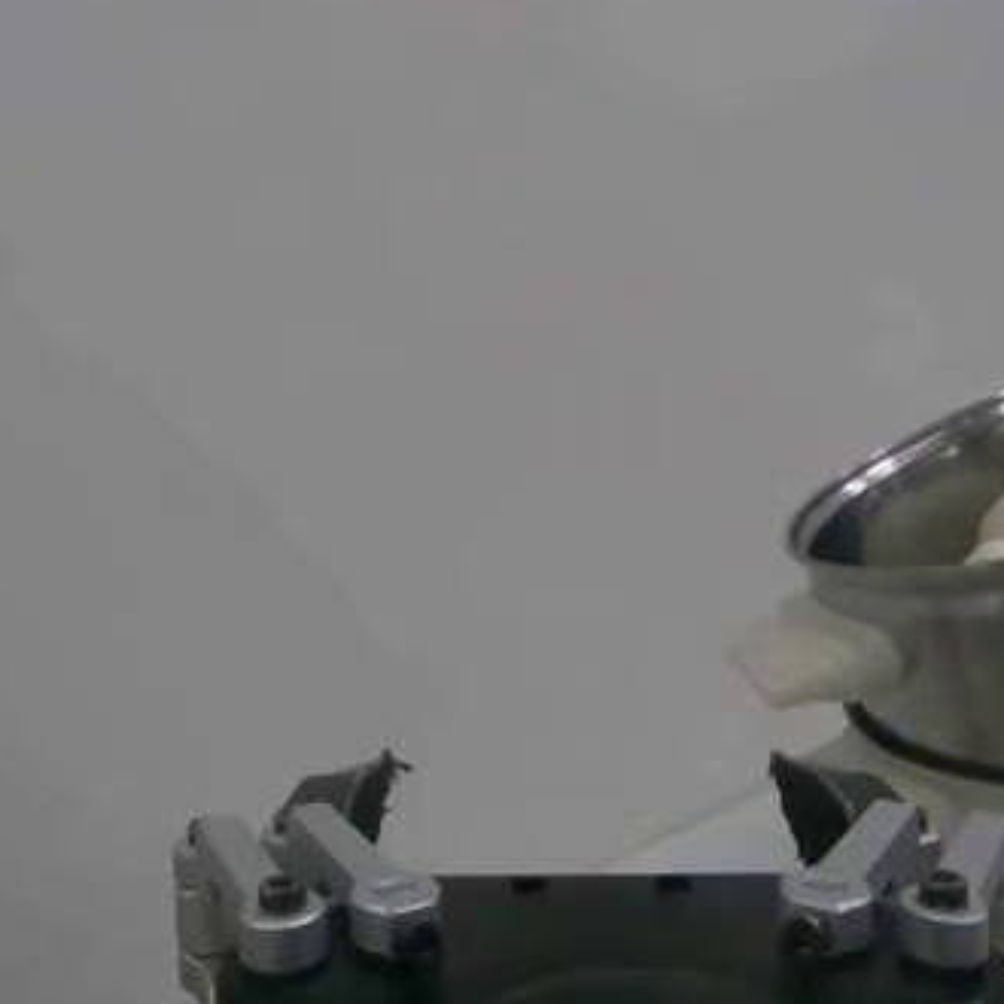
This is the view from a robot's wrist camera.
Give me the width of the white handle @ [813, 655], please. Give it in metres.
Approximately 0.043 metres.
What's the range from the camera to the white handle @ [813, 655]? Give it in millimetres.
Approximately 350 millimetres.
